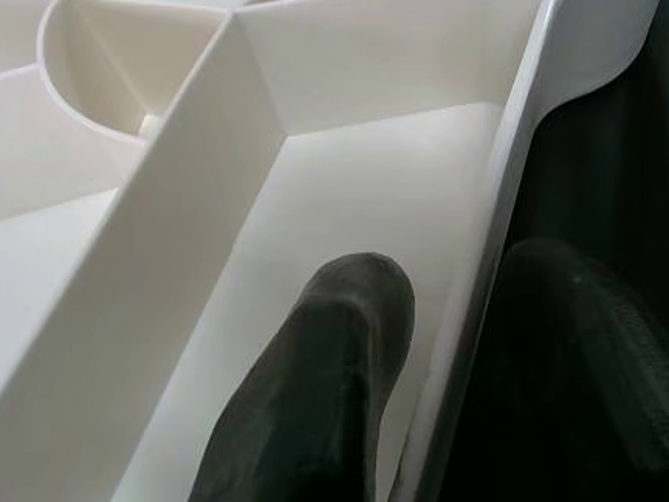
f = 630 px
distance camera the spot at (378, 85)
14.7 centimetres
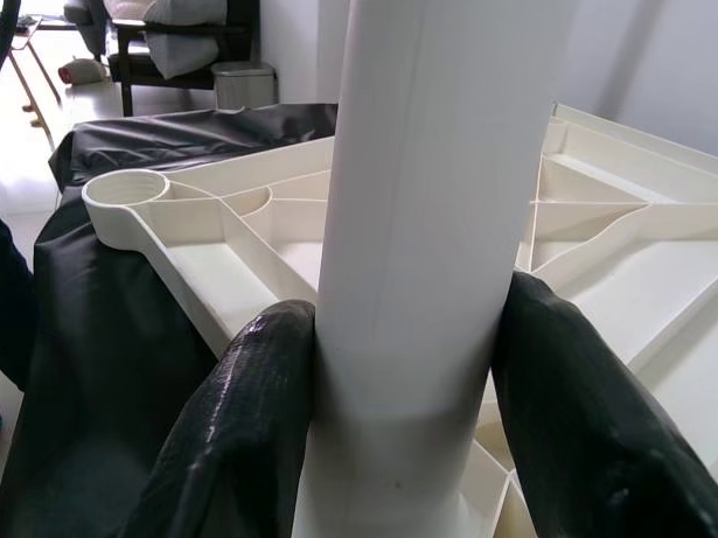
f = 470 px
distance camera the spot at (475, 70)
6.2 centimetres
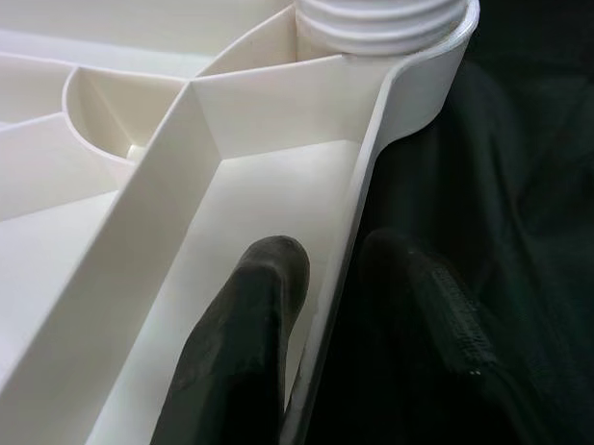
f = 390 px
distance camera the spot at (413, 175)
14.5 centimetres
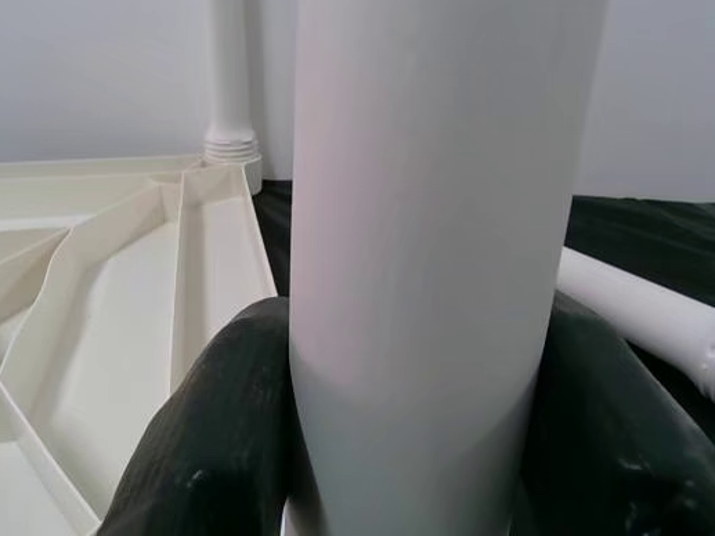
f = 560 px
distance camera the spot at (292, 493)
7.5 centimetres
